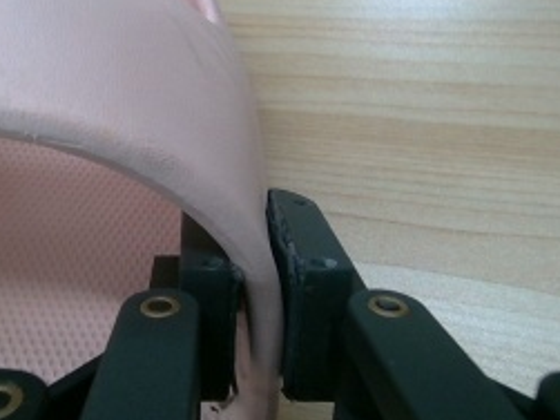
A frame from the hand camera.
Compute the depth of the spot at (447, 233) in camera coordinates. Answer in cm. Roughly 14.2 cm.
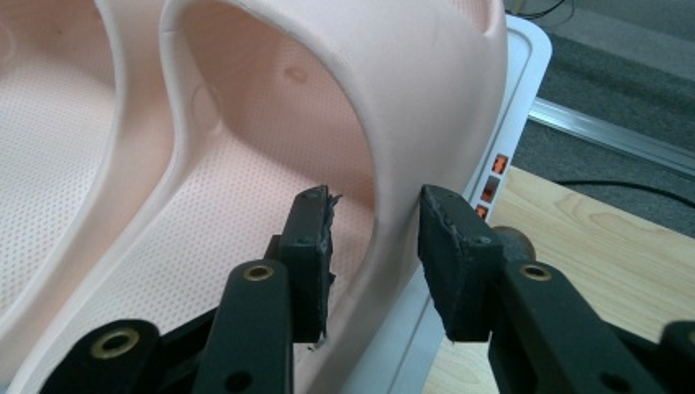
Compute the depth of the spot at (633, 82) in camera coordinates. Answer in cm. Roughly 116.5 cm.
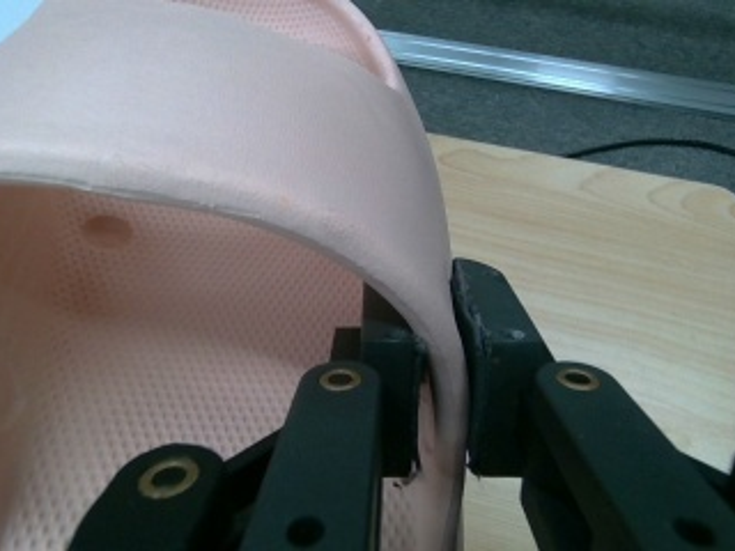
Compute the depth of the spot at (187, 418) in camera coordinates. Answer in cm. Roughly 14.1 cm.
